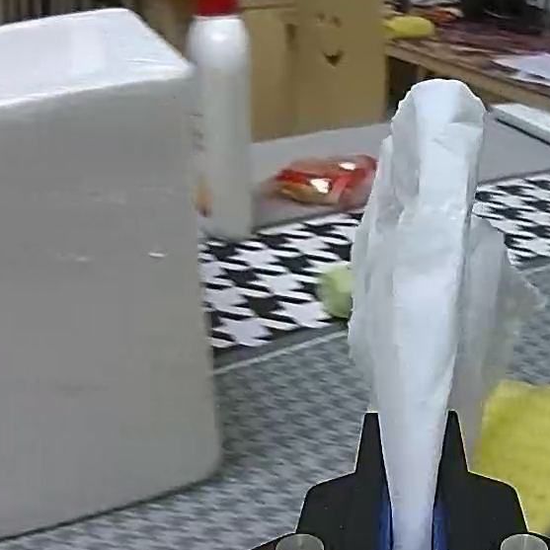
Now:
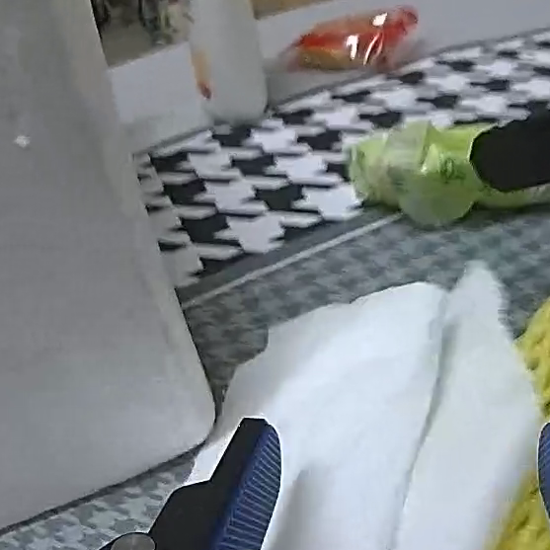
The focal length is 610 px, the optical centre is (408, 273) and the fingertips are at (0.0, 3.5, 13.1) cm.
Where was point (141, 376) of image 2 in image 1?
[189, 416]
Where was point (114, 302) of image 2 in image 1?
[178, 364]
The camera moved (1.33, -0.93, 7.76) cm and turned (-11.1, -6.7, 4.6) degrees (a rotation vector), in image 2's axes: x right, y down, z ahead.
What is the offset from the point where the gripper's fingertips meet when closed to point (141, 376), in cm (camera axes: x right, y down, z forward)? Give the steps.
In image 1: (189, 416)
Lens distortion: noticeable, but triangulation still works here
With the camera's turn undone = (189, 416) rotated by (11.1, 6.7, -4.6) degrees = (278, 306)
Parallax in x = 278 - 141 = 137 px
Pixels from centre = 278 - 408 = -130 px
Depth = (focal length × move right - pixels from centre × move ahead) / parallax = (610 × 1.33 - (-130) × 7.76) / 137 = (811.3 - (-1008.8)) / 137 = 1820.1 / 137 = 13.3 cm
Right of the camera ≈ -6.3 cm
Down from the camera ≈ 2.4 cm
Offset = (right, down, depth) - fingertips = (-6.3, 2.4, 13.3) - (0.0, 3.5, 13.1) = (-6.3, -1.1, 0.2) cm
Between the fingers? no
